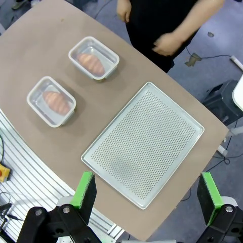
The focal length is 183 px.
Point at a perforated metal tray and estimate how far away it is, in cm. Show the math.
Pixel: (143, 143)
Edge pixels: (110, 185), (179, 105)
Size in pixels = sqrt((179 - 110)**2 + (185 - 105)**2) = 106 px
Physical size ~ 41.2 cm
Depth = focal length * physical size / size in pixels = 183 * 41.2 / 106 = 71.1 cm
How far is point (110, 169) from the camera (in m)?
0.655
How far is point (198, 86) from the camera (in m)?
1.778
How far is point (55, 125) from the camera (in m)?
0.592
